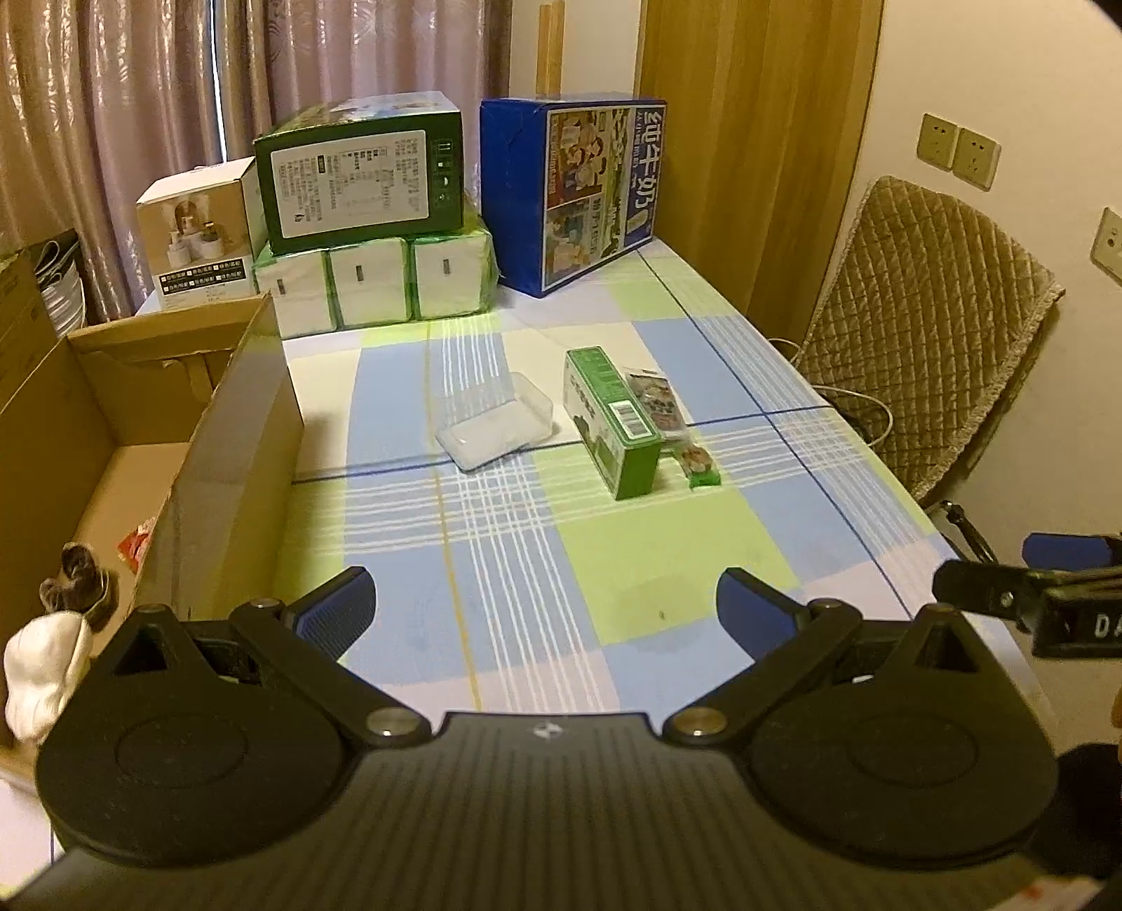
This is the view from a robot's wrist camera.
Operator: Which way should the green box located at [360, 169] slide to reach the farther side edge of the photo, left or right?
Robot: Right.
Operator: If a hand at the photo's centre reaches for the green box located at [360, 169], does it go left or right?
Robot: Left.
